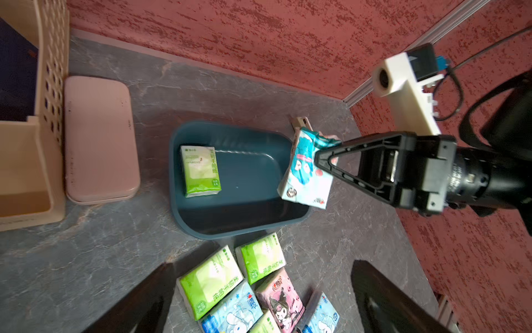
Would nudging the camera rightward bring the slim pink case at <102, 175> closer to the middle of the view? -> no
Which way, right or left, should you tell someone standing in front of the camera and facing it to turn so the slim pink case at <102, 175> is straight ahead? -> right
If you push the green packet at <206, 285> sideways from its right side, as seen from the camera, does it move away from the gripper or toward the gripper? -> away from the gripper
